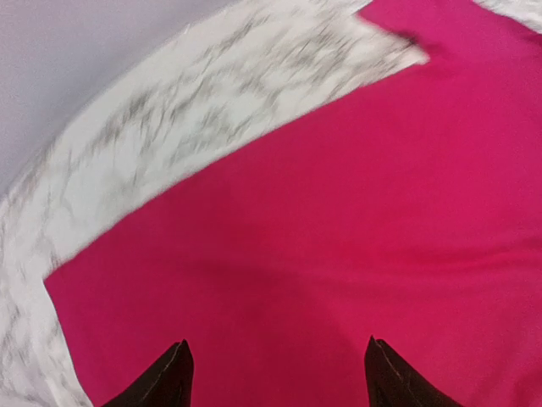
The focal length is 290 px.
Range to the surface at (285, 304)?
Approx. 18.0 cm
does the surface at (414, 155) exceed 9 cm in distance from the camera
Yes
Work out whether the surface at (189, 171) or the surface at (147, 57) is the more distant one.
The surface at (147, 57)
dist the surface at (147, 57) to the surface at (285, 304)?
Approx. 33.2 cm
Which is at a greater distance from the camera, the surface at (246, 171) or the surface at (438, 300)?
The surface at (246, 171)
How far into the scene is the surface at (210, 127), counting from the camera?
Approx. 24.3 cm
